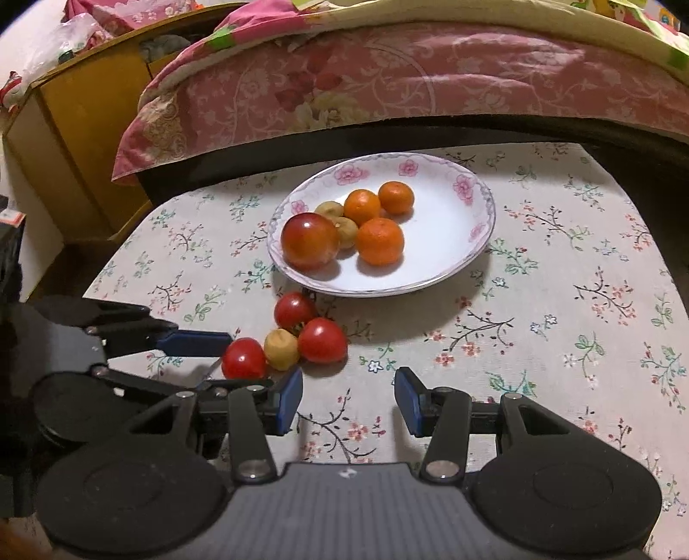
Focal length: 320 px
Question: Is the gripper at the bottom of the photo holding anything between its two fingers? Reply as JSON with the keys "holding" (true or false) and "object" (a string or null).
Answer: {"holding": false, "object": null}

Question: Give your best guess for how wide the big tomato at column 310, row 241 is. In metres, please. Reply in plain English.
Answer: The width of the big tomato at column 310, row 241 is 0.04 meters.

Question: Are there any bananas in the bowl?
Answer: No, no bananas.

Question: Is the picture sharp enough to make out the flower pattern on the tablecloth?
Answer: Yes, the image is clear enough to see the small flowers and branches on the cloth.

